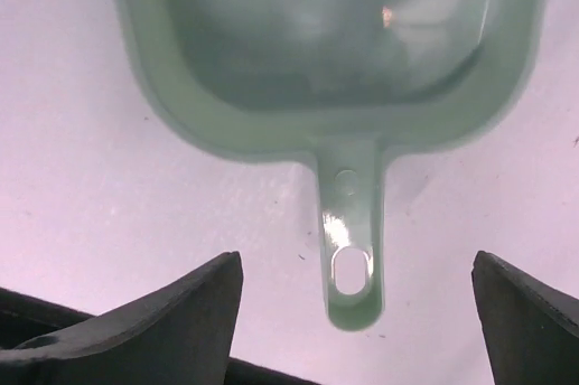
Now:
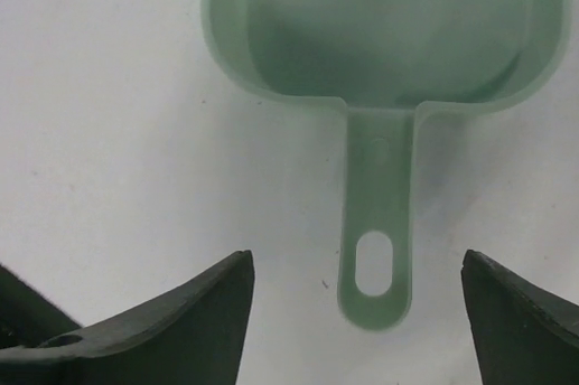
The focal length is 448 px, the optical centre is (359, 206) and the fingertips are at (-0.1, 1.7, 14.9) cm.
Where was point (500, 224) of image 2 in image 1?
[453, 196]
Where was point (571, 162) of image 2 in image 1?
[517, 140]
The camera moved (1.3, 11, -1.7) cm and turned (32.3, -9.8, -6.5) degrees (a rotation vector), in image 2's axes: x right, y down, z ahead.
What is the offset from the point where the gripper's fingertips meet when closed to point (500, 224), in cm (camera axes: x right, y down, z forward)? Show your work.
In image 1: (453, 196)
Lens distortion: small
Corrected for the turn = (453, 196) rotated by (-32.3, 9.8, 6.5) degrees = (548, 504)
Shift in y = 504 - 224 = 280 px
Pixels from centre = 504 - 206 = 298 px
Depth = (focal length * move down - pixels from centre * move ahead) / shift = (448 * 11 - 298 * (-1.7)) / 280 = (4928 - (-506.6)) / 280 = 5434.6 / 280 = 19.4 cm
Right of the camera = (x - centre x) * depth / focal length = (500 - 359) * 19.4 / 448 = 6.1 cm
Down from the camera = (y - centre y) * depth / focal length = (224 - 206) * 19.4 / 448 = 0.8 cm
From the fingertips = (right, down, depth) - fingertips = (6.1, 0.8, 19.4) - (-0.1, 1.7, 14.9) = (6.2, -0.9, 4.5) cm
Would closing now pinch that exact spot? no
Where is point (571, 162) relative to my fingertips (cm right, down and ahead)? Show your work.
In image 1: (517, 140)
Lens distortion: small
Corrected for the turn = (517, 140) rotated by (-32.3, 9.8, 6.5) degrees = (624, 439)
Shift in y = 439 - 162 = 277 px
Pixels from centre = 439 - 206 = 233 px
Depth = (focal length * move down - pixels from centre * move ahead) / shift = (448 * 11 - 233 * (-1.7)) / 277 = (4928 - (-396.1)) / 277 = 5324.1 / 277 = 19.2 cm
Right of the camera = (x - centre x) * depth / focal length = (571 - 359) * 19.2 / 448 = 9.1 cm
Down from the camera = (y - centre y) * depth / focal length = (162 - 206) * 19.2 / 448 = -1.9 cm
From the fingertips = (right, down, depth) - fingertips = (9.1, -1.9, 19.2) - (-0.1, 1.7, 14.9) = (9.2, -3.6, 4.3) cm
Would closing now pinch that exact spot? no
